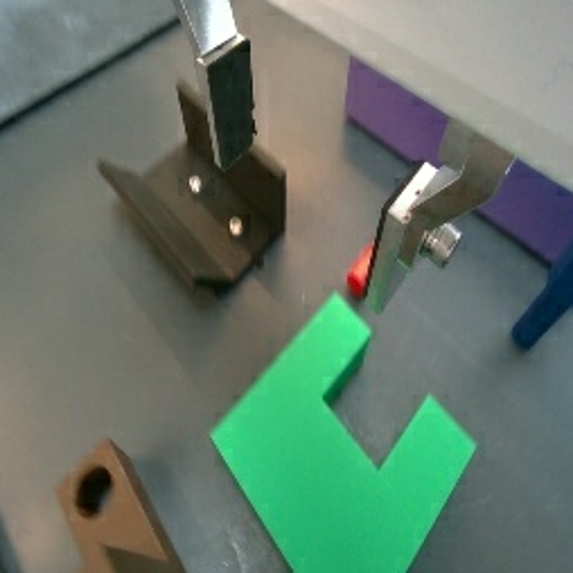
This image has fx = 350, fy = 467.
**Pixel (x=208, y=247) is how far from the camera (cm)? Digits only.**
26.9

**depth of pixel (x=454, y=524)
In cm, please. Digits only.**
19.6

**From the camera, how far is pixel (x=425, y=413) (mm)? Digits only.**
192

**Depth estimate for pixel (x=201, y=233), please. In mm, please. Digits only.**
275

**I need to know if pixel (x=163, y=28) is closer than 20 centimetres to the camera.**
no

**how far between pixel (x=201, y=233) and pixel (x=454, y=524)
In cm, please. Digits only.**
22.1

